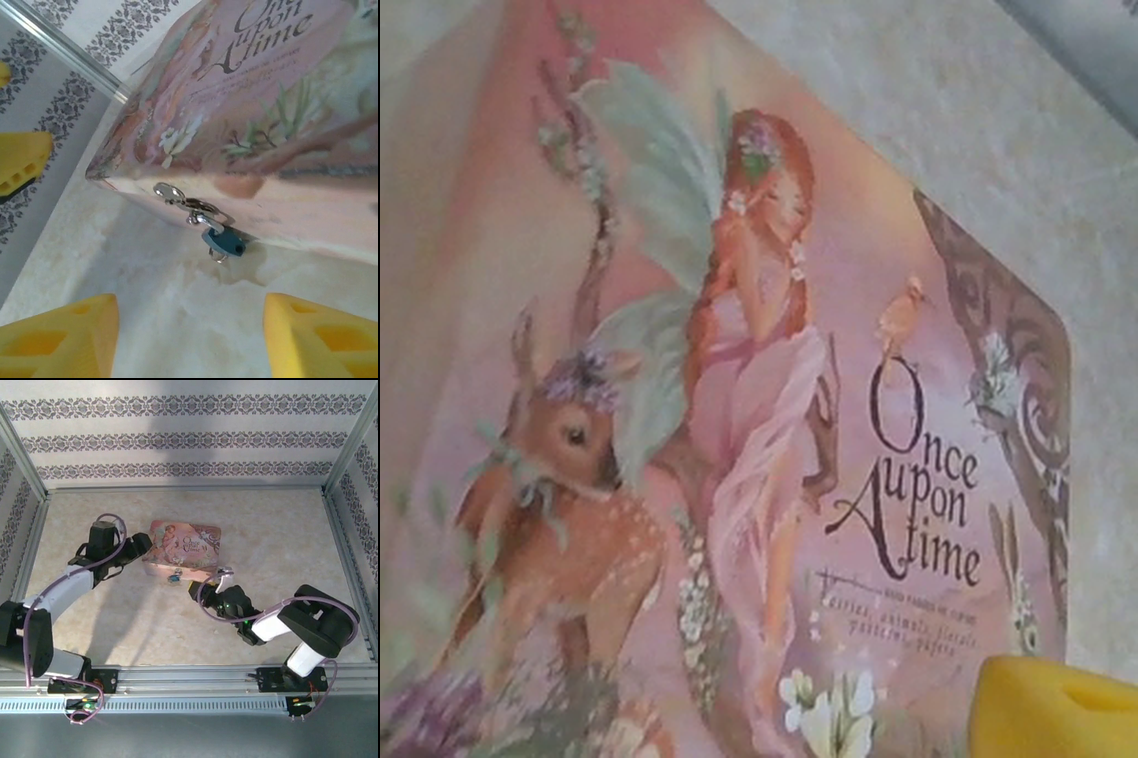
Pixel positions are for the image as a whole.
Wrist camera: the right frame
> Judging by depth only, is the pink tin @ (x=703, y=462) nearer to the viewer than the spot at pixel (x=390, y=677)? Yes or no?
no
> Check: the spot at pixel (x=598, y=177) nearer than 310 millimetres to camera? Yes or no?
yes
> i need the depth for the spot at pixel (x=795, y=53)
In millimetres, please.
Around 378 millimetres.
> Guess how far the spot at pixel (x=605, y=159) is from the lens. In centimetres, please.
About 17.2 centimetres.
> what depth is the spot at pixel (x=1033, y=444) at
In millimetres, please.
Estimated at 300 millimetres.
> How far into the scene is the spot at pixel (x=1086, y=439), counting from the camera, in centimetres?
The depth is 56.1 centimetres.
